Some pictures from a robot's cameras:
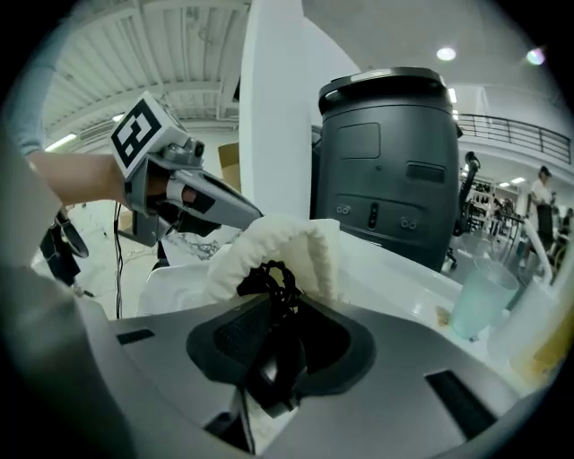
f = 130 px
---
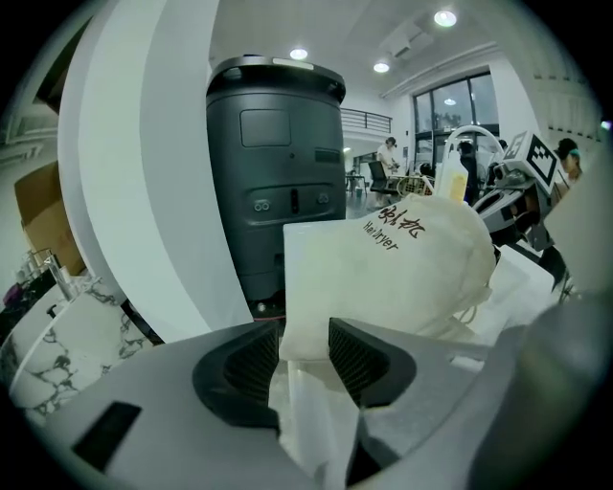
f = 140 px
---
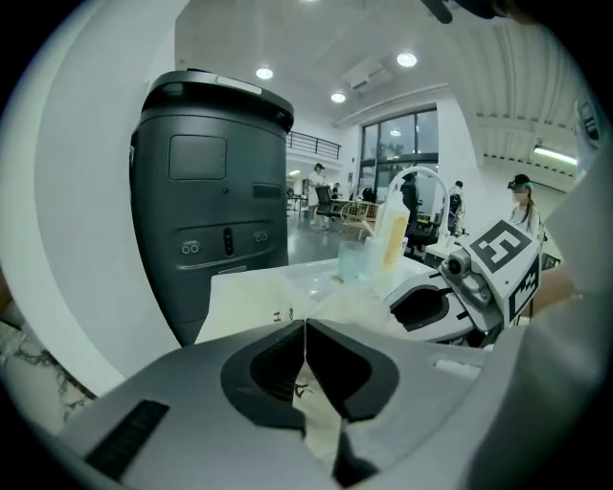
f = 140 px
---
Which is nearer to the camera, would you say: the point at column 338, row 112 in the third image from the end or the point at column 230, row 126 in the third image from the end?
That would be the point at column 338, row 112 in the third image from the end.
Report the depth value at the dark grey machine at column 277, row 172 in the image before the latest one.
Depth: 43.1 centimetres.
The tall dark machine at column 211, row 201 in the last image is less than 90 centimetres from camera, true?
Yes.
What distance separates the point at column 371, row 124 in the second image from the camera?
Maybe 411.3 centimetres.
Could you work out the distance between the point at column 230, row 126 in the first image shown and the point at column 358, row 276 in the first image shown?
My estimate is 430.3 centimetres.
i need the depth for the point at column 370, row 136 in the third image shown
Approximately 448.8 centimetres.
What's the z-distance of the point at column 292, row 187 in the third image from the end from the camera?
Its depth is about 49.5 centimetres.
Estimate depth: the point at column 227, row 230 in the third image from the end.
72.9 centimetres, roughly.
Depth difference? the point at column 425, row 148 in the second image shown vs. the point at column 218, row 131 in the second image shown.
311.6 centimetres behind.
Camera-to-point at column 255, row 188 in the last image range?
Depth: 43.2 centimetres.
